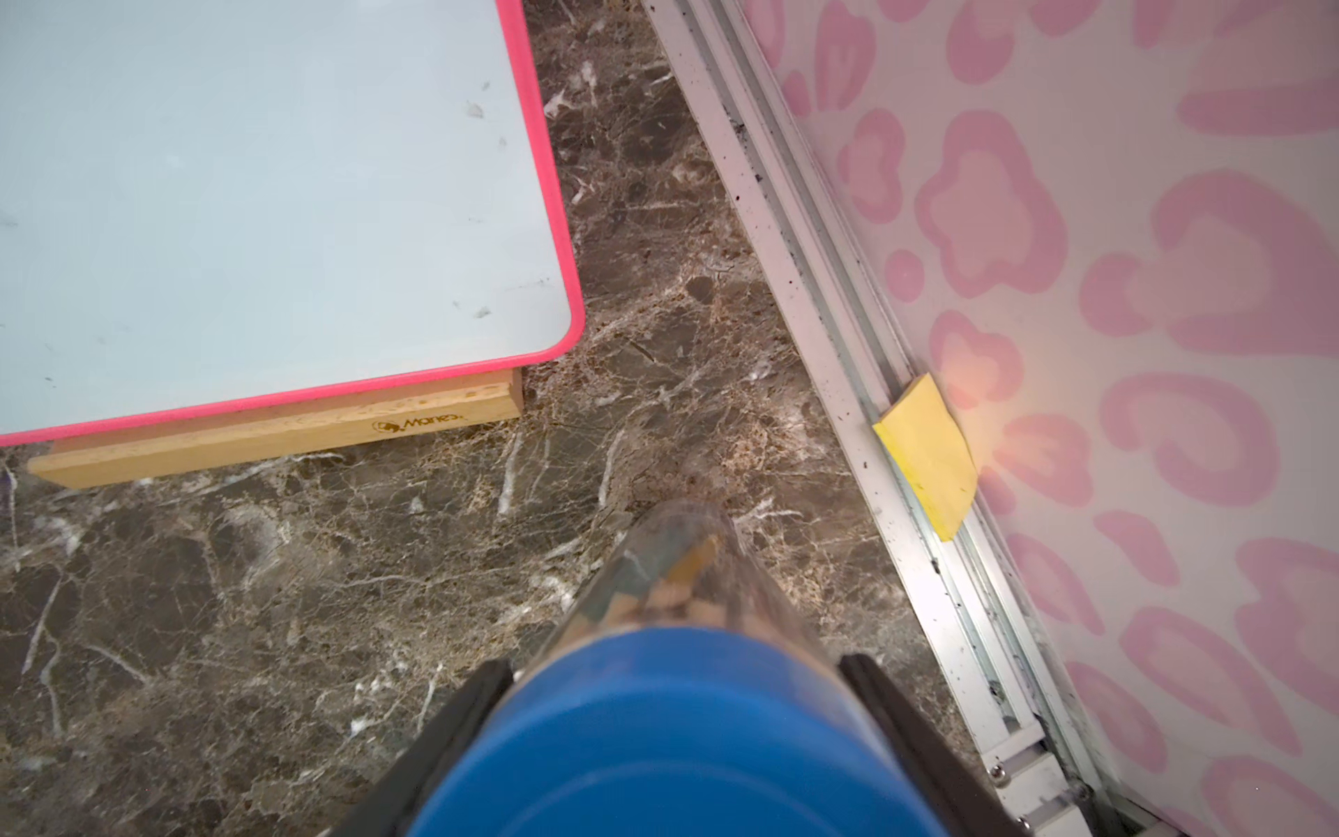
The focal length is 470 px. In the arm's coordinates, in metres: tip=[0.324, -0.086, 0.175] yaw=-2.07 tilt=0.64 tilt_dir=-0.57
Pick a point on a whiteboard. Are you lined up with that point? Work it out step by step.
Whiteboard: pixel (254, 180)
Where the gripper would land, going straight down: (649, 575)
Gap right in the picture ≈ -0.115 m
Gap up in the picture ≈ 0.117 m
Picture right, in the arm's axes = (cos(yaw), sin(yaw)) = (cos(-2.07), sin(-2.07)) = (-0.479, -0.878)
Picture up, in the arm's axes = (-sin(yaw), cos(yaw)) = (0.878, -0.479)
Move = gap right * picture right + gap up * picture up = -0.115 * (-0.479, -0.878) + 0.117 * (0.878, -0.479) = (0.158, 0.045) m
New position = tip + move = (0.324, -0.086) + (0.158, 0.045) = (0.482, -0.041) m
Length of the move = sqrt(0.158^2 + 0.045^2) = 0.164 m
Lined up (within 0.02 m)? 0.164 >= 0.02, so no
